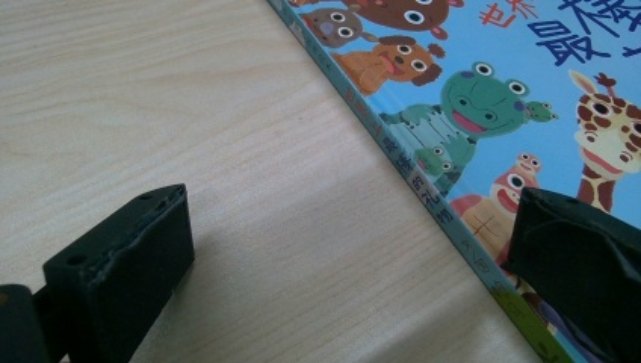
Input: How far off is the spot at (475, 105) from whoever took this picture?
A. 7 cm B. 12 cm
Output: B.
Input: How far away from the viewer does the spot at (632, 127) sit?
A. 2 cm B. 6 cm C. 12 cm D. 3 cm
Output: C.
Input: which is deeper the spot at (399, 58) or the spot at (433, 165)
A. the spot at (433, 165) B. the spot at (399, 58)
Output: B.
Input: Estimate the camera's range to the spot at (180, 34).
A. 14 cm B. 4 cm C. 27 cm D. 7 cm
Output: A.
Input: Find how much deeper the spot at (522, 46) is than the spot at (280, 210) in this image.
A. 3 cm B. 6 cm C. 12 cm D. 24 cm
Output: A.
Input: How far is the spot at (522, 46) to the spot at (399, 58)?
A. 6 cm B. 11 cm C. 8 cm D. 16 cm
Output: A.
